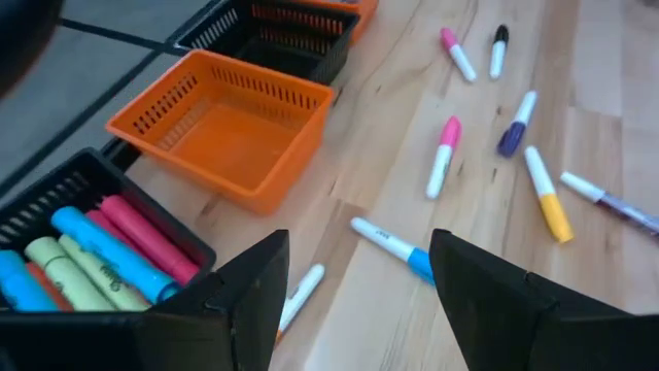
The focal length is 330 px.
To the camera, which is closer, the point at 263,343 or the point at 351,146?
the point at 263,343

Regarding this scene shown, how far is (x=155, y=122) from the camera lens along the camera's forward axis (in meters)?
0.295

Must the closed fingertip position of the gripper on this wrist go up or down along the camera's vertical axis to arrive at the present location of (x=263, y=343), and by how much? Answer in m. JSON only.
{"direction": "down", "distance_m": 0.018}

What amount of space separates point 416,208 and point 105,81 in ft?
6.238

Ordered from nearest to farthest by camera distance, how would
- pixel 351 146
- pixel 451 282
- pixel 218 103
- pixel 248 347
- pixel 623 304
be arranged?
pixel 248 347 → pixel 451 282 → pixel 623 304 → pixel 351 146 → pixel 218 103

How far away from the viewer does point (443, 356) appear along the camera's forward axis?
0.206m

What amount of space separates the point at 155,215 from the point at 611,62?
45.1 cm

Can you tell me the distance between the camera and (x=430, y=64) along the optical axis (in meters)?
0.361

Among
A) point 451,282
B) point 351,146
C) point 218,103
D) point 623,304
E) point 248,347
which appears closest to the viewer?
point 248,347

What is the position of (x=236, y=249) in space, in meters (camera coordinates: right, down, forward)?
(-0.073, 0.047, 0.256)

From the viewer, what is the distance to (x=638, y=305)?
213 mm

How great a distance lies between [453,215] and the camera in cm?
25.9

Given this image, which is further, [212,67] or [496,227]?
[212,67]

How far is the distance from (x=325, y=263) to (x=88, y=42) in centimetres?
228.6

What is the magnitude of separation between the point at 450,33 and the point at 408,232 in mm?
252

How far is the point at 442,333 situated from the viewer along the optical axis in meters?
0.213

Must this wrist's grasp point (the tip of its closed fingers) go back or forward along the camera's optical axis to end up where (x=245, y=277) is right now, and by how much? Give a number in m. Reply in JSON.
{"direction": "back", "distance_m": 0.038}

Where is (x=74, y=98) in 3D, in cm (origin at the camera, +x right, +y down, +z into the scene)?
(-123.5, -43.3, 158.4)

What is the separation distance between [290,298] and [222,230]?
0.084 meters

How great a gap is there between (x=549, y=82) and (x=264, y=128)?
0.947 ft

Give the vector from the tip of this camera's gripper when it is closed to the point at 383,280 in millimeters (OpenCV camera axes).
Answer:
(26, 46, 125)

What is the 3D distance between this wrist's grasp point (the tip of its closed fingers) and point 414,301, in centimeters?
13.7

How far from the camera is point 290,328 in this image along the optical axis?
22.2 cm

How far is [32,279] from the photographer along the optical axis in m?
0.220

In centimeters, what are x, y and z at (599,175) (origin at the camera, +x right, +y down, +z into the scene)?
(21.8, -1.1, 26.8)

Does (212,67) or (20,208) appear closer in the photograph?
(20,208)

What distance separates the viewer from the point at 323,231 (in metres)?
0.259
